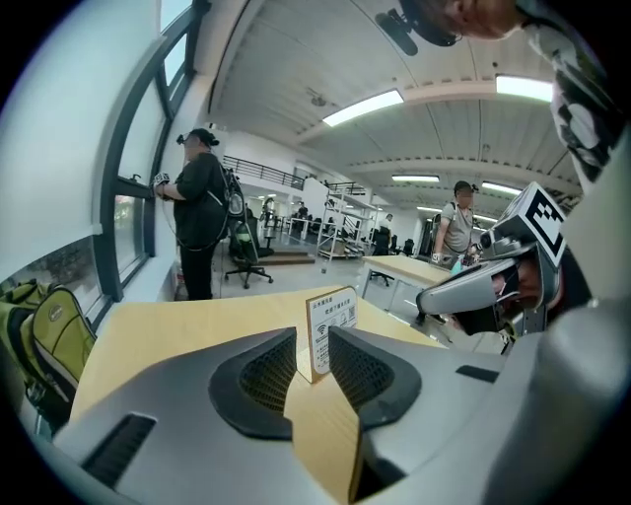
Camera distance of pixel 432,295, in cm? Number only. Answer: 12.0
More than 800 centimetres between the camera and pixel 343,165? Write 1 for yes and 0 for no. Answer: 0
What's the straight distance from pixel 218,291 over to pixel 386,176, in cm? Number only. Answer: 489.0
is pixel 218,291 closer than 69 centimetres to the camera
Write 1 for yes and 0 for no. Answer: 0
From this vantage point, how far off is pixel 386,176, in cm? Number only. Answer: 385.8
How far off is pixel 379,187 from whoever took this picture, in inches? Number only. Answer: 186.5
